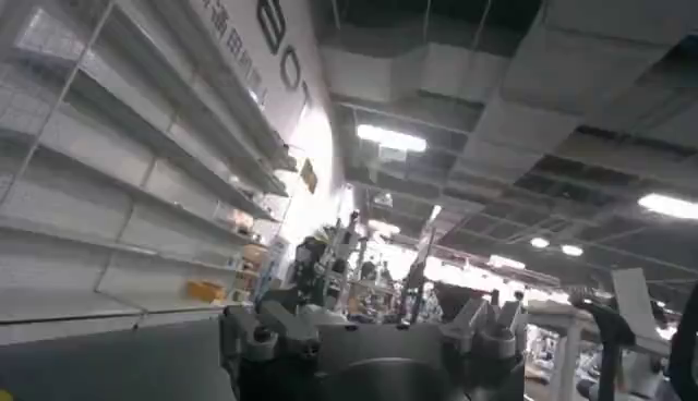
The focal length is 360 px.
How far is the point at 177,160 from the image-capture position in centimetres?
247.5

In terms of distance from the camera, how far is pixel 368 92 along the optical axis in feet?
19.307

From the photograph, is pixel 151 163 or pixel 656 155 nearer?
pixel 151 163

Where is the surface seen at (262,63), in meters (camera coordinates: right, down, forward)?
(-0.923, -1.458, 3.649)

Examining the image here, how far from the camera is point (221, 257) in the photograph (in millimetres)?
3711

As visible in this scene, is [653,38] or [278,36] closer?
[653,38]

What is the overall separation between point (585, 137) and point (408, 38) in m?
3.008

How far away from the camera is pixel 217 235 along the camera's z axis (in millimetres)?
3518

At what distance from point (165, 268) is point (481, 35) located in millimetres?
4370

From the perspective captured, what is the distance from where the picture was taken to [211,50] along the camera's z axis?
7.531ft

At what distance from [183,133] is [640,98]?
4879 mm

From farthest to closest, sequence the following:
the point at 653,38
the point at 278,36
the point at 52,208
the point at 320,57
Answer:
the point at 320,57 → the point at 278,36 → the point at 653,38 → the point at 52,208

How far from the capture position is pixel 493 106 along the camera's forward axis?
4893 millimetres

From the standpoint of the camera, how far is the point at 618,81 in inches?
136.66

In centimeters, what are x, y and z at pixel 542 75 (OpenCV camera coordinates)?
(208.4, -145.2, 394.7)

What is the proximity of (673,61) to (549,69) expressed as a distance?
133.4 centimetres

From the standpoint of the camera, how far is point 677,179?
494.1cm

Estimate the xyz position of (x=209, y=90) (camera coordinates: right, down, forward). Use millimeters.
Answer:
(-1096, -890, 2746)

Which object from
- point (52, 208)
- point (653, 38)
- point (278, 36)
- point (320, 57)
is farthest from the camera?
point (320, 57)

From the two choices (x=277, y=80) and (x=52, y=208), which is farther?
(x=277, y=80)

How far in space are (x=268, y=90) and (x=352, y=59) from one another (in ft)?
5.652

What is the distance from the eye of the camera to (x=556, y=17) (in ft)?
9.758

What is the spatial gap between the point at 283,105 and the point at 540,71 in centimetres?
297.4
